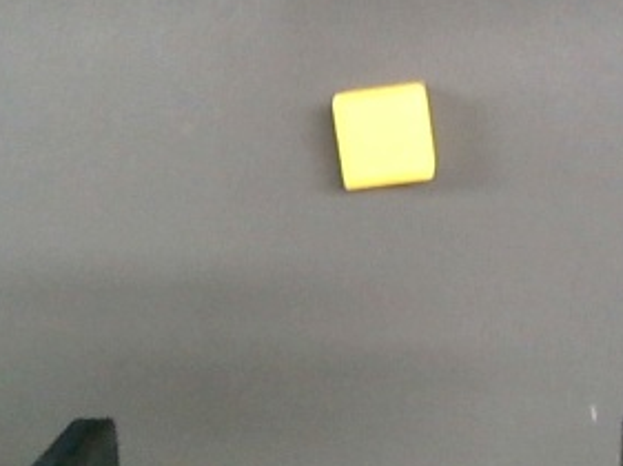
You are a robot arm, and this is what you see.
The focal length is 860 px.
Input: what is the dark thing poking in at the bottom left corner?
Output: it looks like the tip of the gripper's finger.
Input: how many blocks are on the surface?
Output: there is one block.
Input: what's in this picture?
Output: a yellow block sits on a plain grey surface, with a dark gripper tip poking in at the bottom left corner.
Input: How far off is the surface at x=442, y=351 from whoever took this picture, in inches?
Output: The surface at x=442, y=351 sits 20.8 in from the camera.
